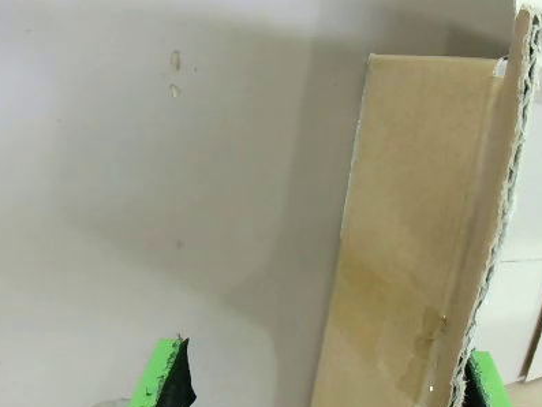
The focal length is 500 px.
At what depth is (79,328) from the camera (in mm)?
247

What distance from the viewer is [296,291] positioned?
0.953 ft

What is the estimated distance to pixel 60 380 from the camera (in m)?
0.25

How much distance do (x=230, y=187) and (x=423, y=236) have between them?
106mm

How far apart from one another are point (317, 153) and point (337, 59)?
5.4 centimetres

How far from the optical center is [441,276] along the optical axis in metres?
0.19

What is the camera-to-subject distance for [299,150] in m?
0.27

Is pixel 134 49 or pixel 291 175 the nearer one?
pixel 134 49

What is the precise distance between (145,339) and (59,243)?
0.238 ft

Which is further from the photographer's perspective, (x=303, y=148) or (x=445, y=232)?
(x=303, y=148)

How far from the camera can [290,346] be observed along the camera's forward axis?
0.30 meters

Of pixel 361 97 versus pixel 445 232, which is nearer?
pixel 445 232

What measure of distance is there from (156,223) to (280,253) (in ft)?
0.24

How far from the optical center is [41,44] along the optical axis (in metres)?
0.21

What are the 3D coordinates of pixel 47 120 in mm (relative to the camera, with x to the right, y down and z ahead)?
(-106, -40, 217)

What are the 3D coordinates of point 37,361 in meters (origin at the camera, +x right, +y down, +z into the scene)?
(-0.130, 0.085, 0.243)

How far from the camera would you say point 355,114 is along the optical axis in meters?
0.28
